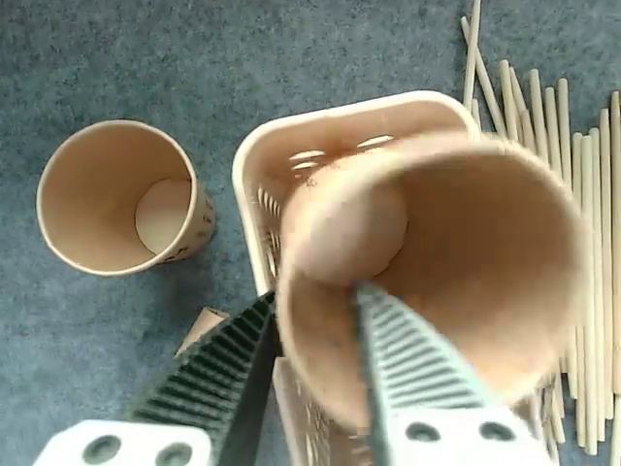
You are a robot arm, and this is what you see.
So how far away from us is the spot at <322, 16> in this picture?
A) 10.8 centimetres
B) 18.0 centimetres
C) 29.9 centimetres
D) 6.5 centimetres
C

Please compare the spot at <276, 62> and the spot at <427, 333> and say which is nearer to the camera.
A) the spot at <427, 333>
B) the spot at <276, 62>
A

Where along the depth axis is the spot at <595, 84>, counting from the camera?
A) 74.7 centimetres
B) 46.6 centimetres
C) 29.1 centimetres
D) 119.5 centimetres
C

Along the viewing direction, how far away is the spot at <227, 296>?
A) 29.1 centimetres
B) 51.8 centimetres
A

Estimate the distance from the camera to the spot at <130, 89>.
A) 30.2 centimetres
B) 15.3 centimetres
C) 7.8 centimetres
A

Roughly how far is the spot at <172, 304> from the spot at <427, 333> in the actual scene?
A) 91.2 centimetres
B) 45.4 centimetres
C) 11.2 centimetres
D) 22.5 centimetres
D

